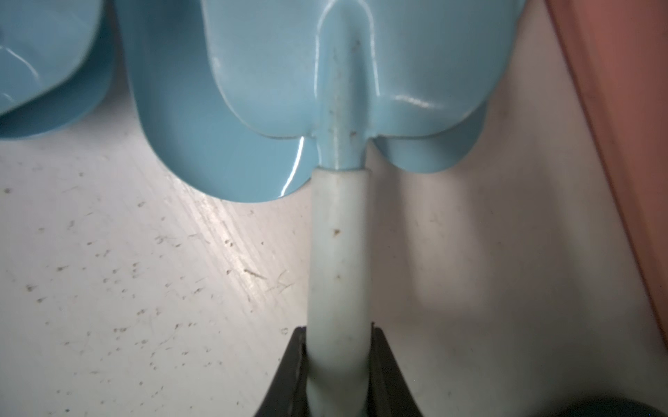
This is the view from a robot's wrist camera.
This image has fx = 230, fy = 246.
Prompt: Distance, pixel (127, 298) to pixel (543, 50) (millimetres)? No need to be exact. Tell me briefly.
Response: Somewhere around 217mm.

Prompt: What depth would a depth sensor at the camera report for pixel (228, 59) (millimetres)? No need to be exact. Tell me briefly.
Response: Estimated at 67mm.

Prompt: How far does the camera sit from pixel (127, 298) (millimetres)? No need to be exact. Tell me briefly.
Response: Its depth is about 112mm.

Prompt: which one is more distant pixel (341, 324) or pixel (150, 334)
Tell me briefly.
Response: My answer is pixel (150, 334).

